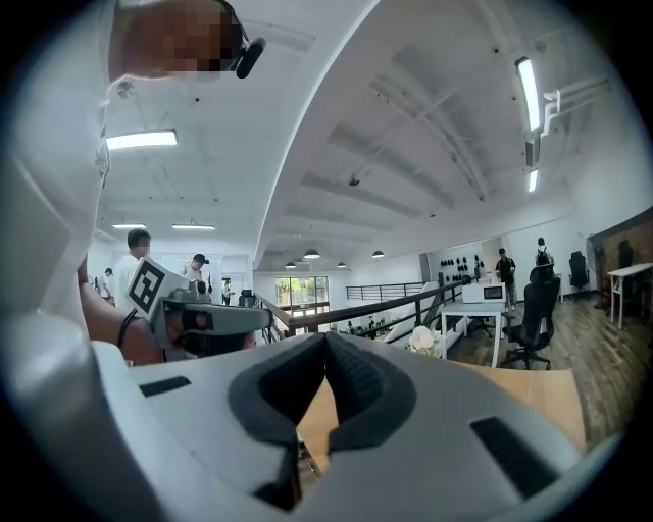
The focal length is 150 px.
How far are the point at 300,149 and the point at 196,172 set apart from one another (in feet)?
10.899

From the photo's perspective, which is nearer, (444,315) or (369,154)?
(444,315)

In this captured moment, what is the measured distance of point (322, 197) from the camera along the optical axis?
4182 millimetres

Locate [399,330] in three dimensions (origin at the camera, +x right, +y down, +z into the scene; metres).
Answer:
(1.821, 1.810, 3.386)

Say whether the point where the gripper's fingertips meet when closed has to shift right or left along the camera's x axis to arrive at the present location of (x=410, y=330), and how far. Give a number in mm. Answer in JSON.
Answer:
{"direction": "right", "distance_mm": 1005}

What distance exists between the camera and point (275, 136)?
83.64 inches

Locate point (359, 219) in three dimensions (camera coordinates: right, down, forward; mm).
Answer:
(1318, -1483, 5811)

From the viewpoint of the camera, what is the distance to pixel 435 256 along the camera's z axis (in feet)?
20.754

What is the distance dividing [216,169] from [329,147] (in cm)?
239.8

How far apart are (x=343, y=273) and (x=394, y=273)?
93.58 inches

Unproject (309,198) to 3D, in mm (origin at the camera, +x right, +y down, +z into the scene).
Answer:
(-456, -1692, 4193)

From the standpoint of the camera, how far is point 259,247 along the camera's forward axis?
3.383m

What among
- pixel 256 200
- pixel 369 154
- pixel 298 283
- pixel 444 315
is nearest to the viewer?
pixel 444 315

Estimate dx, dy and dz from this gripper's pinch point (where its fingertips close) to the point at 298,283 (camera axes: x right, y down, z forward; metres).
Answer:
(-1.225, 1.130, 6.716)

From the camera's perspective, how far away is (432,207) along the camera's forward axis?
4777 millimetres

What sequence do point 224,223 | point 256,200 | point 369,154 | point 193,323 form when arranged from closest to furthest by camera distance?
point 193,323, point 369,154, point 256,200, point 224,223

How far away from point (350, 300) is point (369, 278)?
4.461 ft

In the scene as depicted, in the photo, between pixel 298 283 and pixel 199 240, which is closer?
pixel 199 240

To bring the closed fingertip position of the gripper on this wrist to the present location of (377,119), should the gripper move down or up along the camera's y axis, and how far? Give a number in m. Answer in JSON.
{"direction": "up", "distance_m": 2.198}

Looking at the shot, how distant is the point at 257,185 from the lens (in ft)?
11.105

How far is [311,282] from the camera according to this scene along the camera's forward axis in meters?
6.959

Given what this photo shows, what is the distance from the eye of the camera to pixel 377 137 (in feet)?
7.199

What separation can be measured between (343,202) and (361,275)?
3.808 m

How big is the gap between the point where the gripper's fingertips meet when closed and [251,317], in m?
0.107

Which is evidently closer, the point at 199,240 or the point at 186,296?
the point at 186,296

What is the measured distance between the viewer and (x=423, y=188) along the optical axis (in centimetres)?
348.4

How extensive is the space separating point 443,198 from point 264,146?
5.132 m
